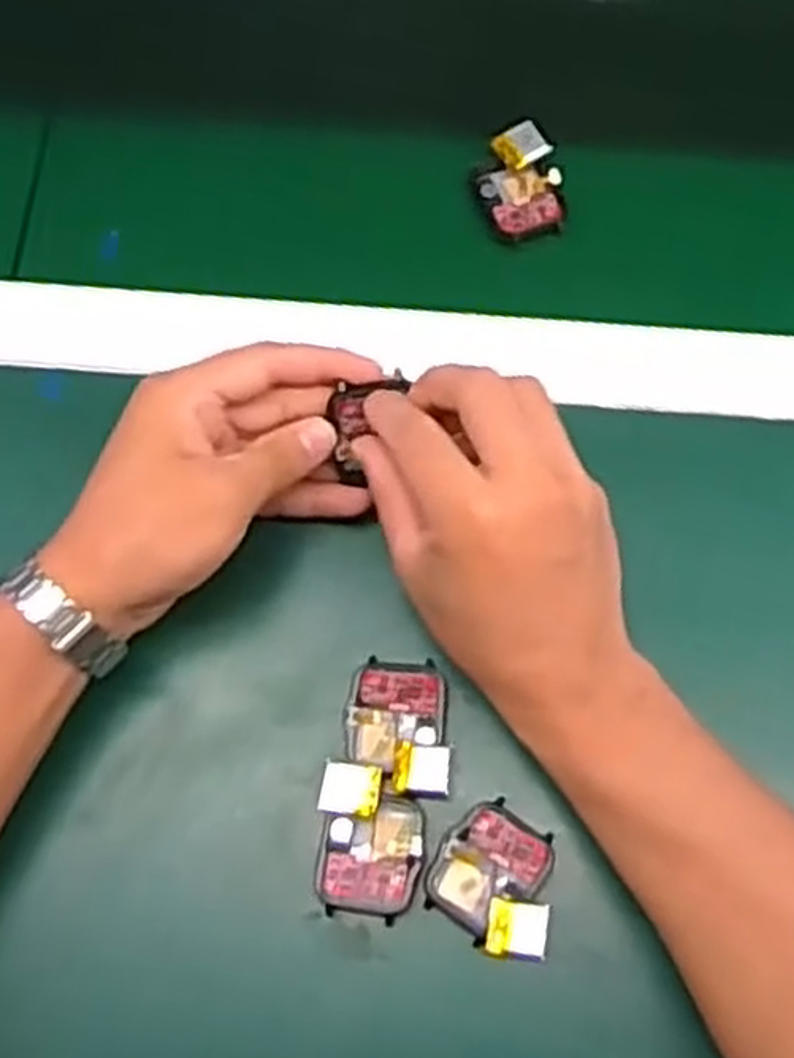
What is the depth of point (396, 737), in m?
0.432
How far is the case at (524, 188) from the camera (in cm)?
51.4
